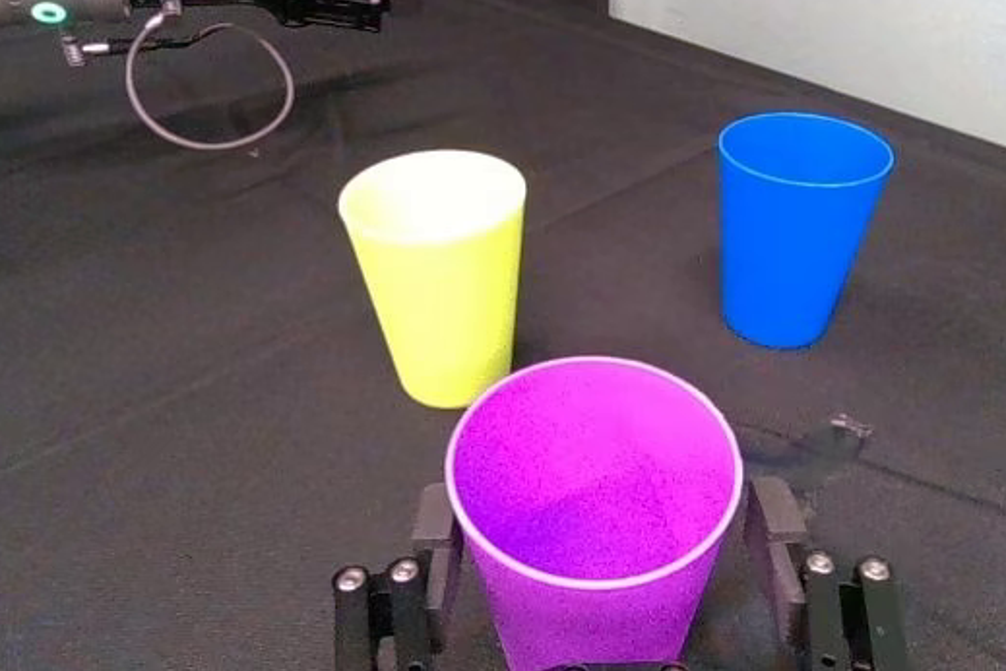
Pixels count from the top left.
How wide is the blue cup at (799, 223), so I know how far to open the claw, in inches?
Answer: I'd put it at 2.1 in.
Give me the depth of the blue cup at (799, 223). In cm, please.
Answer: 27.3 cm.
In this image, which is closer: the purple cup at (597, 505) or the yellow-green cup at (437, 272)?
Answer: The purple cup, by the look of it.
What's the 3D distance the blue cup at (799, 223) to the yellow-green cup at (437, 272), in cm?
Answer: Just about 12.9 cm.
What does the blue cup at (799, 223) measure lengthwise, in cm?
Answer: 9.6 cm or so.
